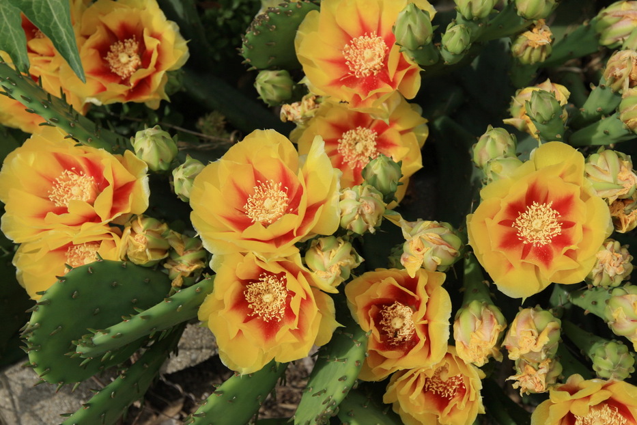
need width of the green flower bud seen at [332, 262] -> Something like 30 mm.
How wide is the yellow cactus flower seen at [539, 223], so I know how far to open the claw? -> About 83 mm across.
Is the yellow stamen cluster seen at [538, 224] more than 11 mm wide, edge to edge? -> Yes
distance from camera to the pink-tinged bud seen at [478, 332]? -> It's roughly 503 mm from the lens.
I'd like to know the width of the pink-tinged bud seen at [478, 332]. -> I'd put it at 27 mm.
